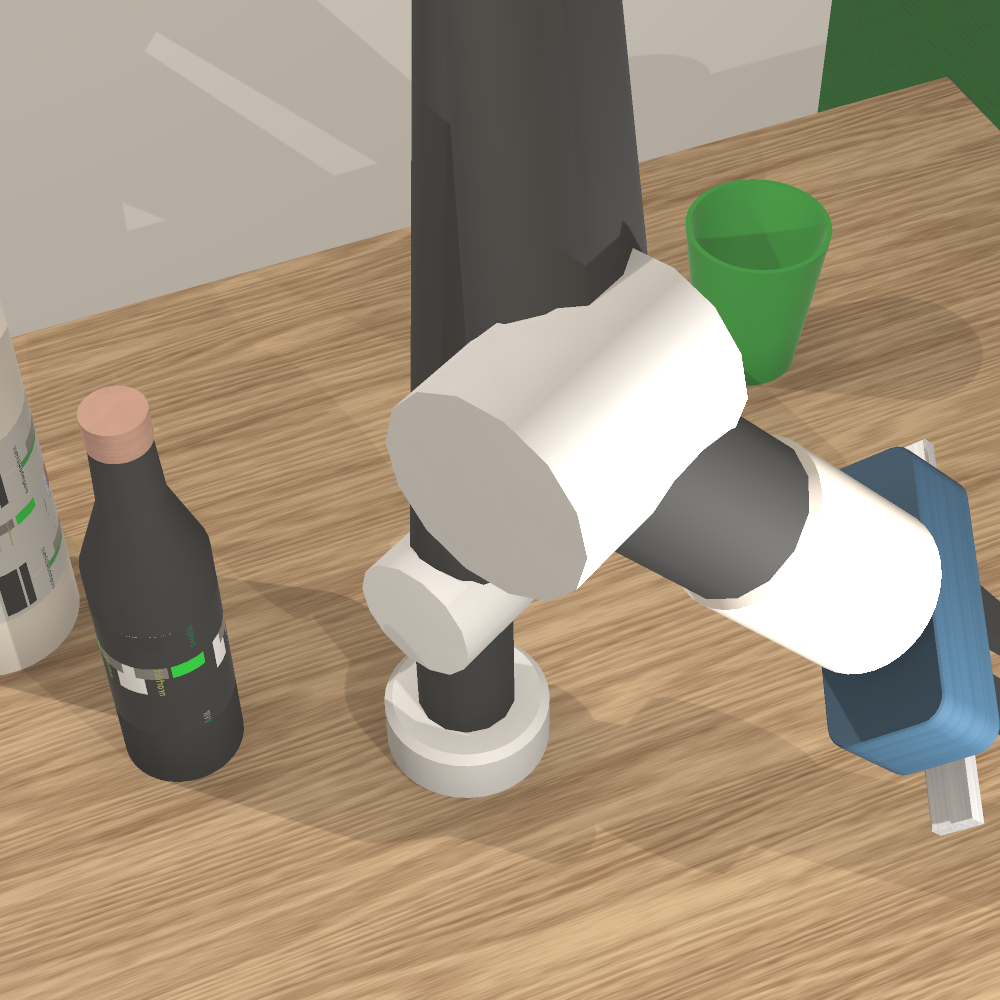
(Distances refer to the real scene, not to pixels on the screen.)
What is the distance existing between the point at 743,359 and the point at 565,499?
0.709 meters

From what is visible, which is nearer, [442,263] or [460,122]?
[460,122]

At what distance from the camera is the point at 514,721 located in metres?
0.962

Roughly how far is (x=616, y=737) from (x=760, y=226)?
1.102ft

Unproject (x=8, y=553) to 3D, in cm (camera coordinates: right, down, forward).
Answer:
(-24.2, 2.6, 97.2)

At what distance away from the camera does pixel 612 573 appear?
3.511 feet

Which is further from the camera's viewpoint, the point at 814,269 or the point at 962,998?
the point at 814,269

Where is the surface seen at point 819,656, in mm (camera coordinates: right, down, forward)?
(90, 44, 560)

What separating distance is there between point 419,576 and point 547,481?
16.44 inches

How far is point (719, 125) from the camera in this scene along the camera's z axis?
61.36 inches

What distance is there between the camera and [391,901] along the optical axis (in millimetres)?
935

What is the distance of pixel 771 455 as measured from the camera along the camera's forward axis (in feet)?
1.692

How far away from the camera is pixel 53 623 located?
1028 millimetres

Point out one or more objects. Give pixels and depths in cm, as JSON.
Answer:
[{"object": "cup", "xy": [758, 241], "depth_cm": 116.4}]

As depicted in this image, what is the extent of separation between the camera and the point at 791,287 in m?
1.101

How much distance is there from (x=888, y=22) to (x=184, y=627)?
6.929 feet

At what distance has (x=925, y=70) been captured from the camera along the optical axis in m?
2.685

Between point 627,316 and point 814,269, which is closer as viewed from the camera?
point 627,316
